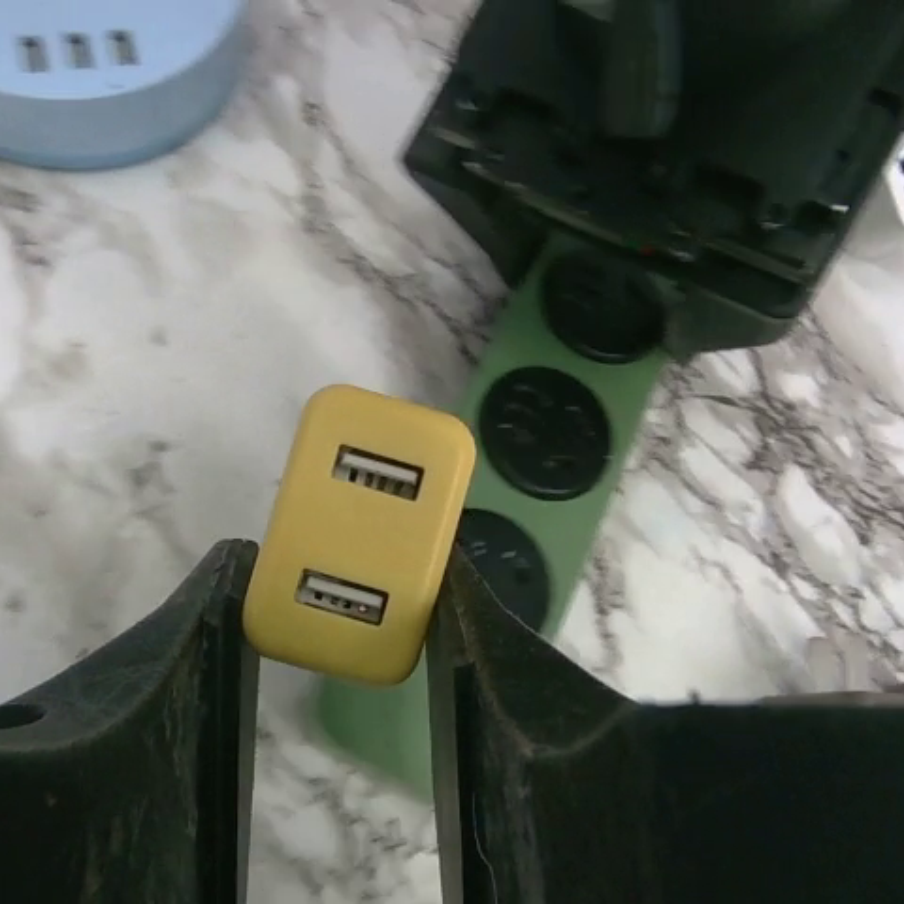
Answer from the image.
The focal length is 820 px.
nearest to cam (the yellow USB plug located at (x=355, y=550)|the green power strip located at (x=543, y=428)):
The yellow USB plug.
